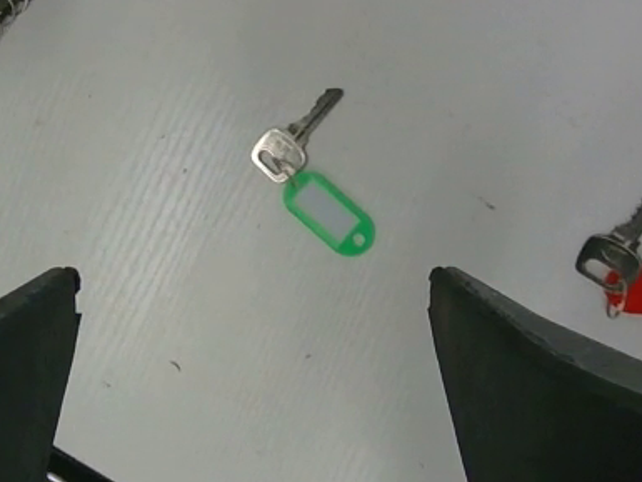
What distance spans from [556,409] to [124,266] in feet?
0.873

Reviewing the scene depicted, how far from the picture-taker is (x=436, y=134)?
0.982 feet

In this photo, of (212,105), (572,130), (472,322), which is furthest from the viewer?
(212,105)

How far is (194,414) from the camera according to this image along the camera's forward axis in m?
0.324

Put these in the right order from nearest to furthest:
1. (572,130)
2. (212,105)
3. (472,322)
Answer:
1. (472,322)
2. (572,130)
3. (212,105)

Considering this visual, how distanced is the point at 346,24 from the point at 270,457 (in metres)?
0.210

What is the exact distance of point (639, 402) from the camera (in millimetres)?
79

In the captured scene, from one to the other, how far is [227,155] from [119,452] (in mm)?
162

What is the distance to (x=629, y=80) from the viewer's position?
0.288 m

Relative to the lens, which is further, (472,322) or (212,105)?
(212,105)

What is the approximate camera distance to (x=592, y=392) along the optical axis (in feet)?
0.276

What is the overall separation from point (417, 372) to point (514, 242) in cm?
7.3

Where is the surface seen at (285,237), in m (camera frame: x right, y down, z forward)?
(-0.017, -0.002, 0.312)

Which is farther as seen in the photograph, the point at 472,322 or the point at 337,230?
the point at 337,230

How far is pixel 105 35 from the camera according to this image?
31.7 cm

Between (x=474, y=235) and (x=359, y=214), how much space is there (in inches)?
2.06

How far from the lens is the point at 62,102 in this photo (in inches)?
12.69

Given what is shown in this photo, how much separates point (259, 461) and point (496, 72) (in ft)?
0.700

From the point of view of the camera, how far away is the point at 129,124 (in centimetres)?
31.8

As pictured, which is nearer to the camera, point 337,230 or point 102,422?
point 337,230

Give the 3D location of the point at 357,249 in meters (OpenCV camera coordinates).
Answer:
(0.016, 0.004, 0.307)

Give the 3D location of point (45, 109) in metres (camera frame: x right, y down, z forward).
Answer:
(-0.143, -0.068, 0.324)

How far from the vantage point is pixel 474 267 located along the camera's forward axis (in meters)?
0.301
